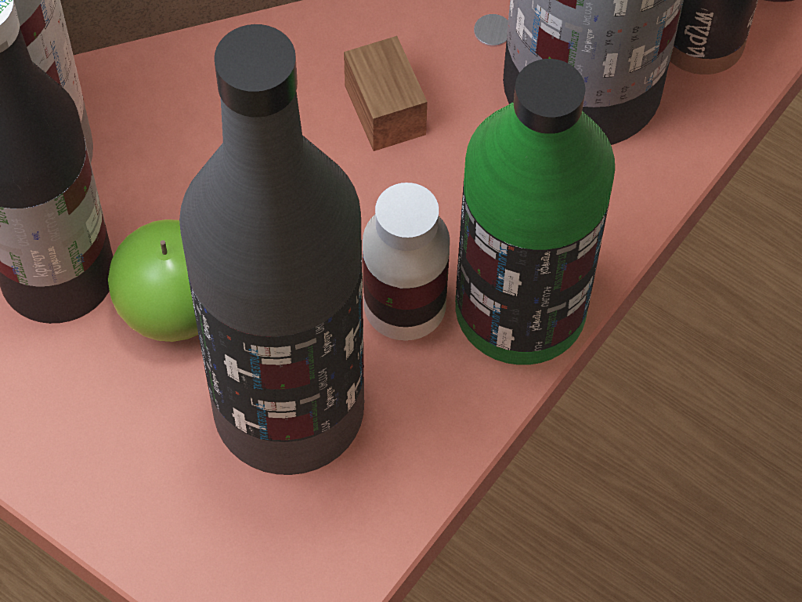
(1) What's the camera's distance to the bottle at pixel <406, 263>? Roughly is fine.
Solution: 95cm.
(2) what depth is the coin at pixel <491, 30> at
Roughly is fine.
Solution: 110cm.
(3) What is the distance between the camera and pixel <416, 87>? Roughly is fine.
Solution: 104cm.
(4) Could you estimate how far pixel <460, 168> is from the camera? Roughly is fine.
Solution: 106cm.
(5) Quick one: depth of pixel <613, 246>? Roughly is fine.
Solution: 104cm.
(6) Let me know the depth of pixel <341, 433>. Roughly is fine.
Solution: 96cm.
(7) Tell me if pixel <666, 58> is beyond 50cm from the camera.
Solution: Yes.
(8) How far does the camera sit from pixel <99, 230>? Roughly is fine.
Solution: 98cm.
